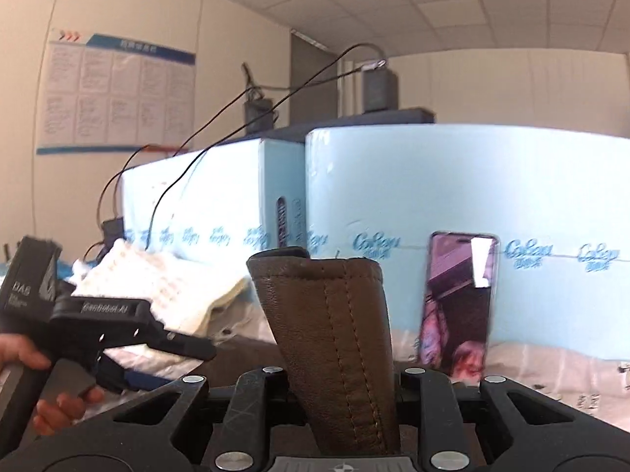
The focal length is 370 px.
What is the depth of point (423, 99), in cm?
386.1
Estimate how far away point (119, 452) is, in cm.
5.0
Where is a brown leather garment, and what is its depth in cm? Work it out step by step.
Pixel: (327, 316)
Endpoints: (284, 358), (390, 343)
Size in pixels = √((390 - 284)² + (358 - 343)²) = 107 px
True size ≈ 2.7 cm
Depth = focal length × true size / size in pixels = 370 × 2.7 / 107 = 9.3 cm
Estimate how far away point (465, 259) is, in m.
0.381
